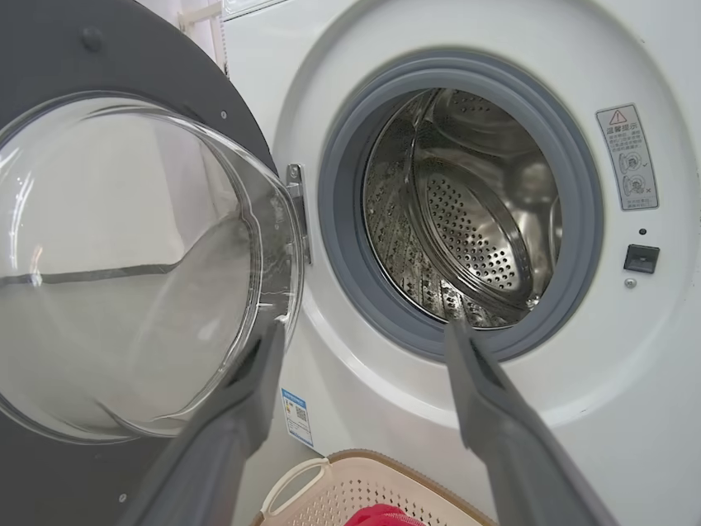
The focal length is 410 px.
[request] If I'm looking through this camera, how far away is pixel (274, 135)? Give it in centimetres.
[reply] ~51.5 centimetres
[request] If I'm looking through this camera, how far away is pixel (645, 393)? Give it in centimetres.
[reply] ~33.2 centimetres
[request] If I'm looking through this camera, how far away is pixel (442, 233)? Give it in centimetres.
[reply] ~77.4 centimetres
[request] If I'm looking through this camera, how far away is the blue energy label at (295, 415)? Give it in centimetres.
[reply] ~70.6 centimetres
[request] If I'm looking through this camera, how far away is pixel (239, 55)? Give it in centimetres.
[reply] ~50.7 centimetres
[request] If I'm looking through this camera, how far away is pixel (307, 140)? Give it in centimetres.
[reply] ~50.6 centimetres
